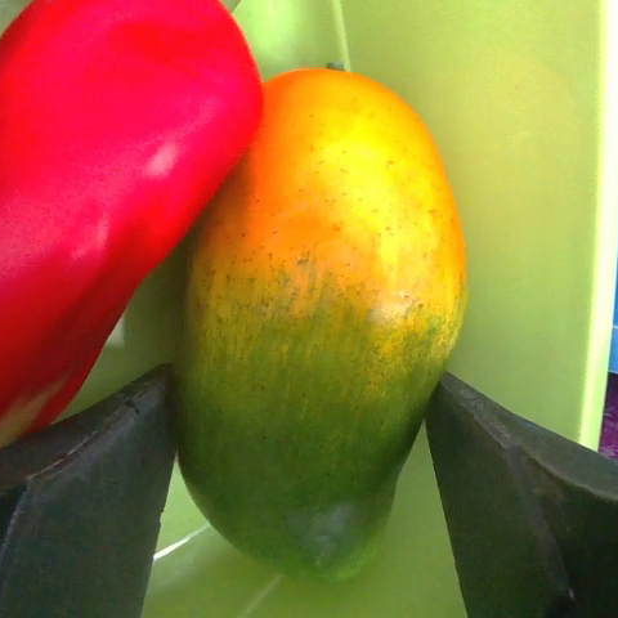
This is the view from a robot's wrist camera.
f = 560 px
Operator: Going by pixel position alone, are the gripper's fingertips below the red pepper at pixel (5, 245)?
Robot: yes
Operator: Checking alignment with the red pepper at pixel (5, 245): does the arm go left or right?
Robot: left
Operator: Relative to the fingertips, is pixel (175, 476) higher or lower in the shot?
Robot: lower
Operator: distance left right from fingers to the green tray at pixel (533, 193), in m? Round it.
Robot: right: 0.05
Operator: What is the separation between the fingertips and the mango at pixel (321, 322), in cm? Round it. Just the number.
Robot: 5
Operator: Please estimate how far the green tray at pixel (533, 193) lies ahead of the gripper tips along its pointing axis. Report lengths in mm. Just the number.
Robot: 13
